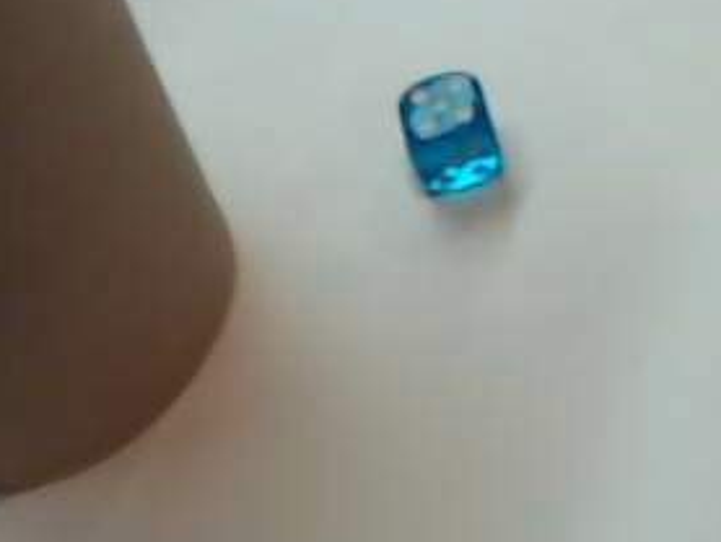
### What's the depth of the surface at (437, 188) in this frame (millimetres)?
approx. 156 millimetres

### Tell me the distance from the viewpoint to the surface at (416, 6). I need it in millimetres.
approx. 178 millimetres

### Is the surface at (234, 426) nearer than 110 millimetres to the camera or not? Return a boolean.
false

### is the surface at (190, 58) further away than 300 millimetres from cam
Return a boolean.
false

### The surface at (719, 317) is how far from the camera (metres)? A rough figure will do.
approx. 0.14 metres

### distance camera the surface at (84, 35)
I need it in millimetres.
approx. 115 millimetres

